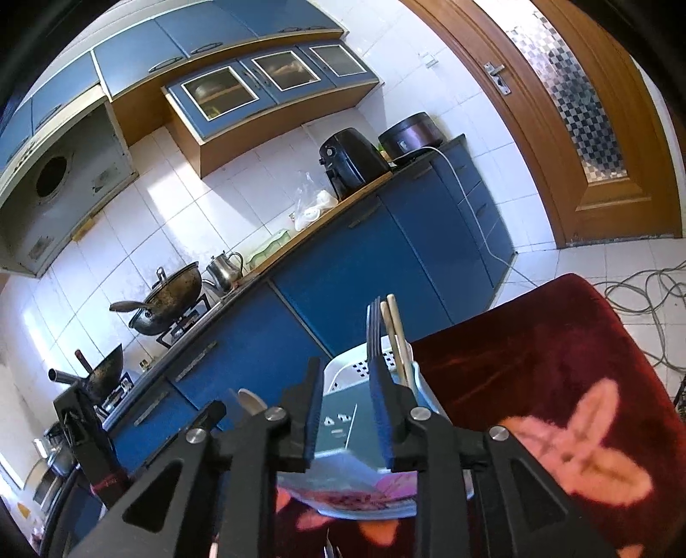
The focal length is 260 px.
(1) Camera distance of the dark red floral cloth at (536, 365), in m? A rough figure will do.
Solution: 0.23 m
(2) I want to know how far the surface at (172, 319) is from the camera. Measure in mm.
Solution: 707 mm
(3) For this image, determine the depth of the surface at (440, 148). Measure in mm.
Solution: 1009 mm
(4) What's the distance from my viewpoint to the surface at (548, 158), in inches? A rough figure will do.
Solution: 33 in
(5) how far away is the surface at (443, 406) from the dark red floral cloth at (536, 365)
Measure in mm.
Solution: 124 mm
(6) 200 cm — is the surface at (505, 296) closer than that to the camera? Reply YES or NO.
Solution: YES
